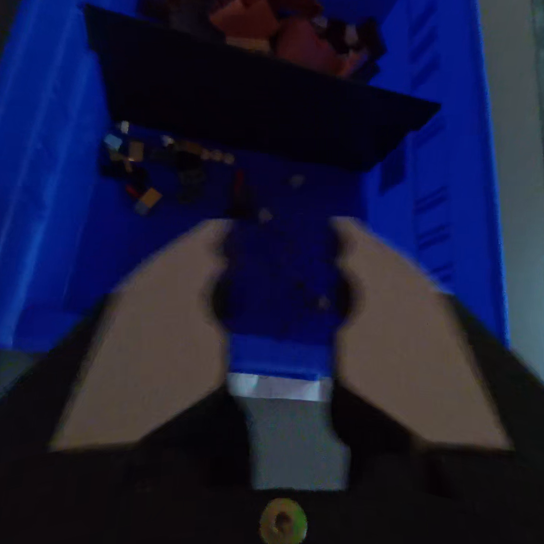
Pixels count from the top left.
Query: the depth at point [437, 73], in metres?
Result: 0.238 metres
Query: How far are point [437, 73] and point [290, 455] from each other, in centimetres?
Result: 25.2 centimetres
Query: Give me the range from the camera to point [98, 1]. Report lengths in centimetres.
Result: 19.5 centimetres
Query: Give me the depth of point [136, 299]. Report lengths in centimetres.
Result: 9.2 centimetres
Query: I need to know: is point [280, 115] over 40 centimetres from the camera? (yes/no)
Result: no
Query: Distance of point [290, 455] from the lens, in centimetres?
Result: 24.0 centimetres
